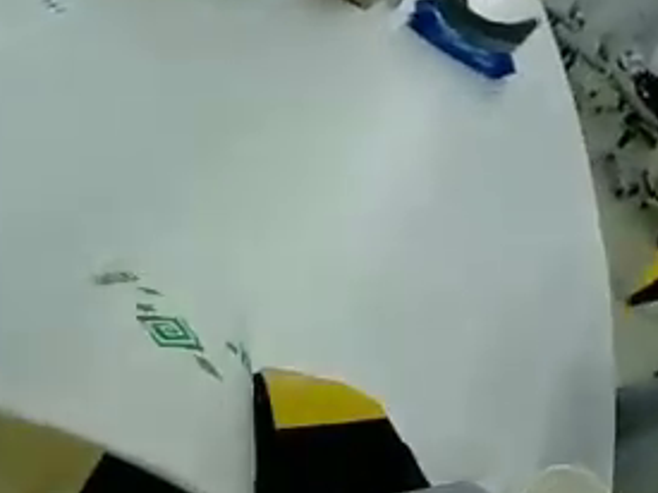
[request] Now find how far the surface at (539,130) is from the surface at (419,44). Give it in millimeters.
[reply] Straight line: 208 mm.
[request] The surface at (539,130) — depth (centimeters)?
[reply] Roughly 65.0 cm.
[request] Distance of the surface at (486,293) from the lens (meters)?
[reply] 0.382 m or so.
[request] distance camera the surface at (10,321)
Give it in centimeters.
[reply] The camera is 20.5 cm from the surface at (10,321).
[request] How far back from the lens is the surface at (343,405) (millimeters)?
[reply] Its depth is about 98 mm.
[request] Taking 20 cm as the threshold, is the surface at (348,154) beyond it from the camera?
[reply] Yep
